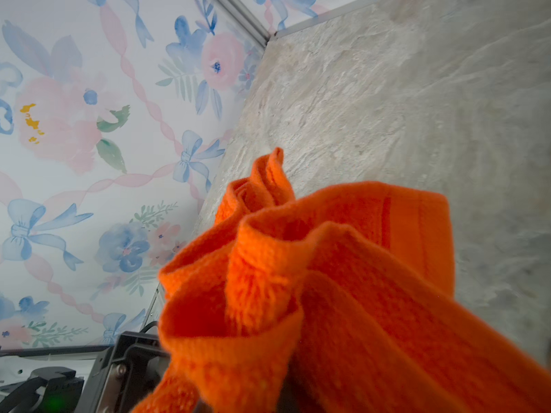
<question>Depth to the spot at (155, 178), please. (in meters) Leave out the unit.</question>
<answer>0.611</answer>
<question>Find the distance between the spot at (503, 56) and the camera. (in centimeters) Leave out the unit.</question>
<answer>28.4</answer>
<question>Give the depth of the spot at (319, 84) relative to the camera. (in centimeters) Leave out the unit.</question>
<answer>46.4</answer>
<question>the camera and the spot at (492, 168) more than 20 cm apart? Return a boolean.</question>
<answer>true</answer>
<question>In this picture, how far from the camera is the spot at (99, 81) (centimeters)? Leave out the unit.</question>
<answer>48.1</answer>
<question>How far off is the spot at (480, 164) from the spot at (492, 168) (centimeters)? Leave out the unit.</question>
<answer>1.1</answer>
